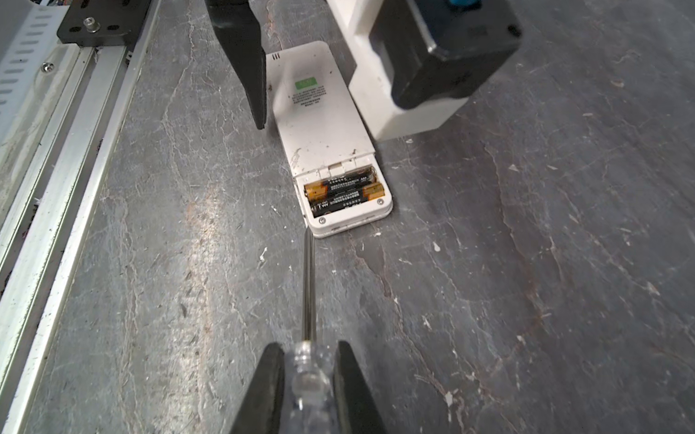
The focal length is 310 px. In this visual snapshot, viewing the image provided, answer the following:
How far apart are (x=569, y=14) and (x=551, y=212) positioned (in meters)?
0.180

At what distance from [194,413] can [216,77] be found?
21.5cm

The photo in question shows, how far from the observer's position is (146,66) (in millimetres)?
235

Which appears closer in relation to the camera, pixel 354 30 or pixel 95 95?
pixel 354 30

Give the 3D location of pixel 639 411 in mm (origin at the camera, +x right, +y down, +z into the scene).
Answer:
(135, 84, 175)

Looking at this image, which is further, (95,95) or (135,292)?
(95,95)

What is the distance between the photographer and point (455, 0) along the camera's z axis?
0.278ft

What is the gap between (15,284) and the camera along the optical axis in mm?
172

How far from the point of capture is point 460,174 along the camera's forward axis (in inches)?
8.45

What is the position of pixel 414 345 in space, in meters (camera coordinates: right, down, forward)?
(0.034, 0.062, 0.177)

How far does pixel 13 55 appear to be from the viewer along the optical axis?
0.232m

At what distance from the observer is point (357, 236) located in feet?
0.641

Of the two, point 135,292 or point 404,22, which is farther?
point 135,292

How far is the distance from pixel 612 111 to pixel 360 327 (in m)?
0.226

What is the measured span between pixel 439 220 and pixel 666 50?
0.232 m

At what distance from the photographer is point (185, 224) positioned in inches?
7.52

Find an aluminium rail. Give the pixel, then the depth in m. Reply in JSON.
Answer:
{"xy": [14, 162], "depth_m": 0.197}

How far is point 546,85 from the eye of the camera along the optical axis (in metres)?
0.245

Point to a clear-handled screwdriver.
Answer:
[308, 288]
